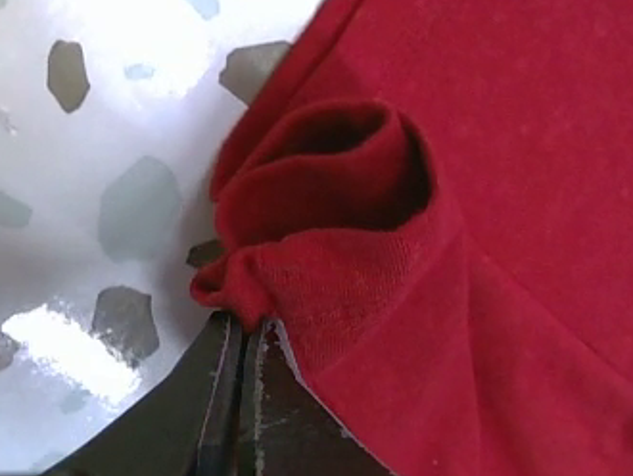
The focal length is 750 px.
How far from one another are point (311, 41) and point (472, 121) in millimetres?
55

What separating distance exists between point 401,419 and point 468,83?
0.293 ft

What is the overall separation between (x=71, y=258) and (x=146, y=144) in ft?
0.094

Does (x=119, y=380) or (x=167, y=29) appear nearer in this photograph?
(x=167, y=29)

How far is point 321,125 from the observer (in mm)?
170

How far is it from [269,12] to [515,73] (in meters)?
0.077

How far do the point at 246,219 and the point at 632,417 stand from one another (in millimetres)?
173

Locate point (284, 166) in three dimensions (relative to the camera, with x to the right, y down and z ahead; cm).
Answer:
(-0.7, -1.5, 16.0)

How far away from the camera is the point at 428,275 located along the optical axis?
0.186 metres

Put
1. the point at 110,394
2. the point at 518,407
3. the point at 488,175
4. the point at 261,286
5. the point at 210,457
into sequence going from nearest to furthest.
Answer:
1. the point at 210,457
2. the point at 261,286
3. the point at 110,394
4. the point at 488,175
5. the point at 518,407

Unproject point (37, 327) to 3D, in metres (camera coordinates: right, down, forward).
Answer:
(-0.059, 0.019, 0.156)

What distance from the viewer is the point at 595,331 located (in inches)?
9.76

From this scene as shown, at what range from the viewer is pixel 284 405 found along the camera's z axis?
0.097 m

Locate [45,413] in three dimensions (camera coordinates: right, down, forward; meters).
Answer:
(-0.060, 0.039, 0.164)

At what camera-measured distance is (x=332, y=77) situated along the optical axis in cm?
17.4

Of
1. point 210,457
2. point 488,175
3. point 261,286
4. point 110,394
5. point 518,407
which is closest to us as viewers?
point 210,457

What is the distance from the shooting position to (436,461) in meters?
0.217

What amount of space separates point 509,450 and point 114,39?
175mm

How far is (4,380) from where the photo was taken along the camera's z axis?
0.156m

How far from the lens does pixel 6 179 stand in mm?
143

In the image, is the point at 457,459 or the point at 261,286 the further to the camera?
the point at 457,459

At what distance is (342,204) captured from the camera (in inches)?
6.63

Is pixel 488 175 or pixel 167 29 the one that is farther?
pixel 488 175
